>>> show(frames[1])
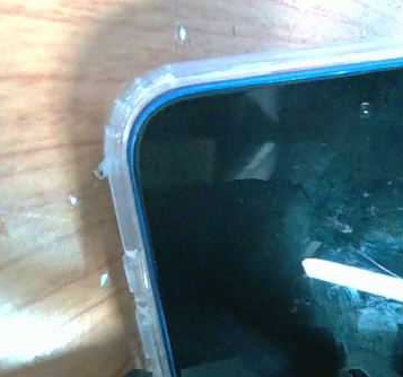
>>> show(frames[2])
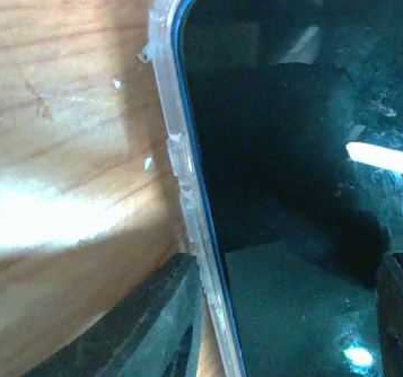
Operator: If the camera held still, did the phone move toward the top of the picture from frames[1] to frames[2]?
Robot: yes
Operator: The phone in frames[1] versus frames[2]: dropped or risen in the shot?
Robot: dropped
